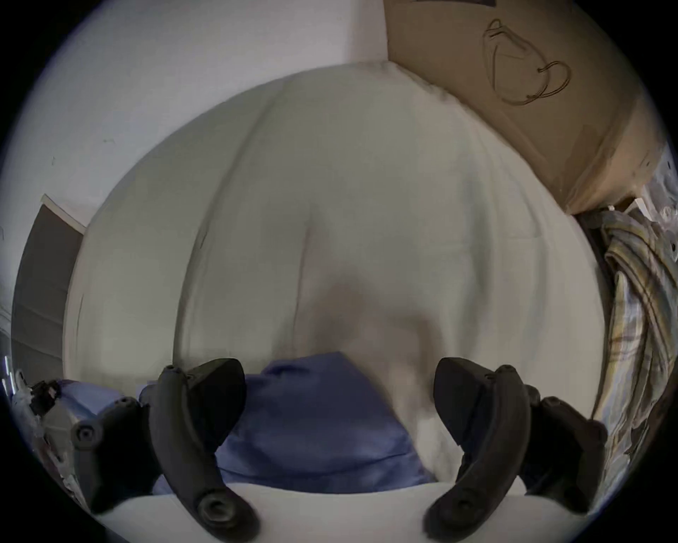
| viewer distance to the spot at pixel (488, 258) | 11.9 cm |
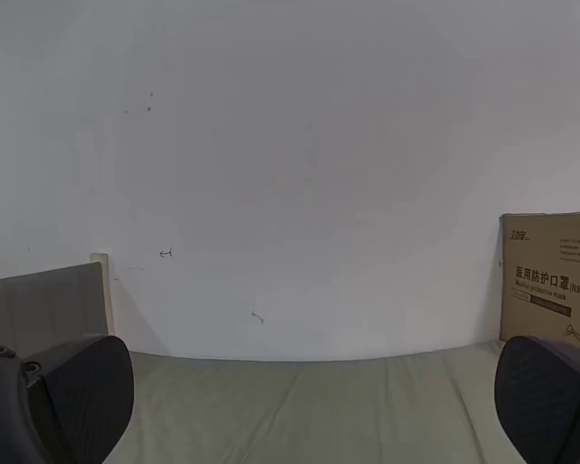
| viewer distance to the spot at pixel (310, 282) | 112.8 cm |
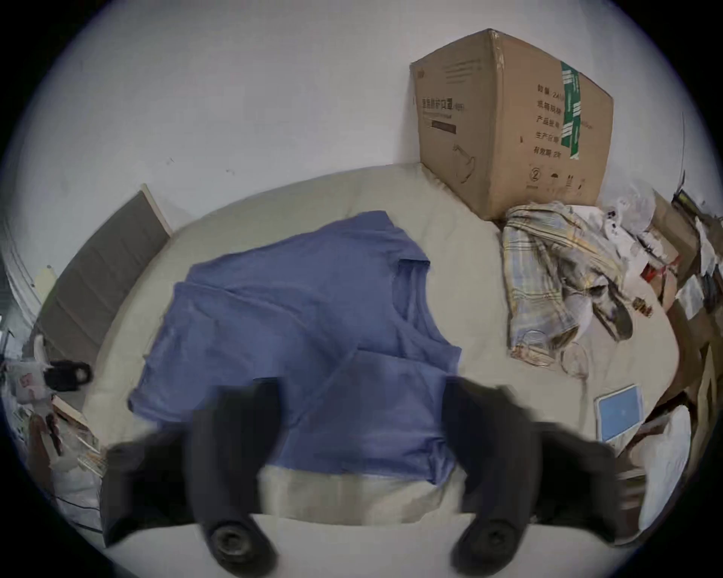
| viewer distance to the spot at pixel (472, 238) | 44.1 cm |
